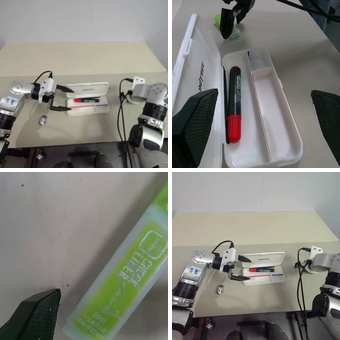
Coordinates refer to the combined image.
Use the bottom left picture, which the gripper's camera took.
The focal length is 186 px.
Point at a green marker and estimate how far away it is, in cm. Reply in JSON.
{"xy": [142, 265], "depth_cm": 8.2}
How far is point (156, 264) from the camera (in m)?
0.08
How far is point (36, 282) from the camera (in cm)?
10.3
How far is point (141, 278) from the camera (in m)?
0.08
